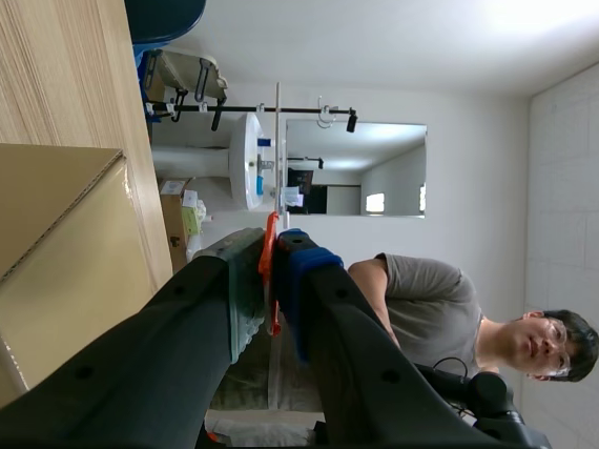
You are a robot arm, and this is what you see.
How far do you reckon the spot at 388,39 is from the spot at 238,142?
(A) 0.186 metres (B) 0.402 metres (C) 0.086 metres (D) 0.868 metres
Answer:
D
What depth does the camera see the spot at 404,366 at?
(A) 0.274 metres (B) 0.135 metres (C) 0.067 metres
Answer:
C
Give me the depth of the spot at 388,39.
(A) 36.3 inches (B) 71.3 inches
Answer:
B
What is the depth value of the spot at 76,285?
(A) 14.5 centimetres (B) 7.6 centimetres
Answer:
A
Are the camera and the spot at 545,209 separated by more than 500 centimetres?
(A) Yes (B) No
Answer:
B
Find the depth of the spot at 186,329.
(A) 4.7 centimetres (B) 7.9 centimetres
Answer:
B
